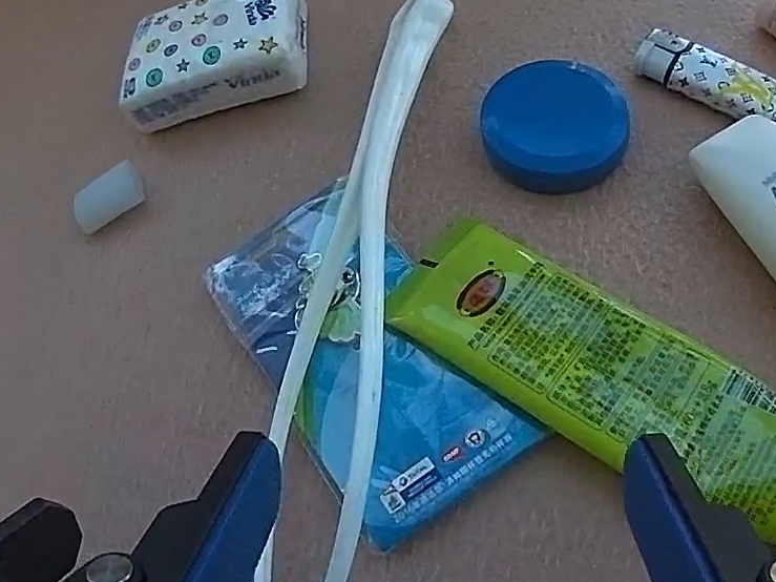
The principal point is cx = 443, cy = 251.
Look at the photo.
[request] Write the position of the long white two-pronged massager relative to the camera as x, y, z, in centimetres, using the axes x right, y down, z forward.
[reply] [-2.1, -3.4, 20.5]
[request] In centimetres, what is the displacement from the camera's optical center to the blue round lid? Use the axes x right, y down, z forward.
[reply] [3.5, -4.9, 20.5]
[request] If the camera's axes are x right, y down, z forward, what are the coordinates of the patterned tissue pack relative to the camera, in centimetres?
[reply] [-8.9, -8.5, 22.6]
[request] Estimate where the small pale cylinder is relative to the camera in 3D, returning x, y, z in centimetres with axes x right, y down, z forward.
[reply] [-13.2, -3.0, 22.7]
